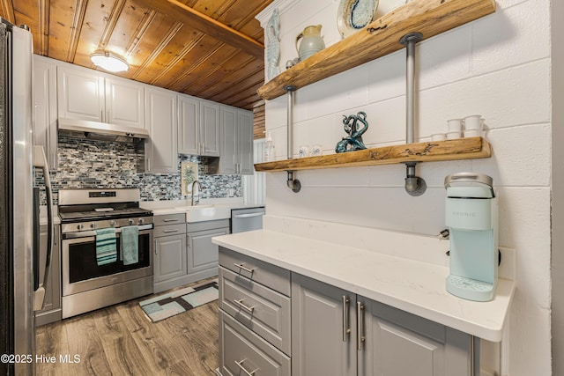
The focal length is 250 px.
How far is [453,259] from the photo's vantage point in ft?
2.80

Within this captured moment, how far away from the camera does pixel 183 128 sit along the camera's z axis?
3346 mm

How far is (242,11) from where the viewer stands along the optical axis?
185 cm

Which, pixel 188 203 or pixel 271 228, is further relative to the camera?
pixel 188 203

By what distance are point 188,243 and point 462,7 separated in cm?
310

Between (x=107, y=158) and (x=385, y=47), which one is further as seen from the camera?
(x=107, y=158)

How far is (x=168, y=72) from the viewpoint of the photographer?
274cm

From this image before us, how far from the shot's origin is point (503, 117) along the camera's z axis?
93 centimetres

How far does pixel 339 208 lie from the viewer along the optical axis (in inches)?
58.9

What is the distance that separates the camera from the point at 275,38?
184 centimetres

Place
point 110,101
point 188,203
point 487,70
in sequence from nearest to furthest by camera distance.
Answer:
point 487,70
point 110,101
point 188,203

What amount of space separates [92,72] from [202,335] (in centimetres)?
284

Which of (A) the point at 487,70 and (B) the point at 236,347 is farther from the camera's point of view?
(B) the point at 236,347

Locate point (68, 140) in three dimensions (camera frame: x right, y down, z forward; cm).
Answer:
(-230, -51, 269)

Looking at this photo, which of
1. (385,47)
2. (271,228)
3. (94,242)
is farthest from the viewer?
(94,242)

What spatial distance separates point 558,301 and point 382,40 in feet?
3.89

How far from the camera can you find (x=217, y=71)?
2.72m

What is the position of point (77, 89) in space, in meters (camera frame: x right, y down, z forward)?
(-2.08, -1.01, 2.55)

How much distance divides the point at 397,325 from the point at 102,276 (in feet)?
8.82

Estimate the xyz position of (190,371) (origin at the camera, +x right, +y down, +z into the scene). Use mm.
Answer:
(-614, 1234, 1683)

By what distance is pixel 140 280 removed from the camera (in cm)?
266

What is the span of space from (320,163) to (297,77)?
580 mm

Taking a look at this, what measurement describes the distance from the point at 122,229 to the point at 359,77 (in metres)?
2.52
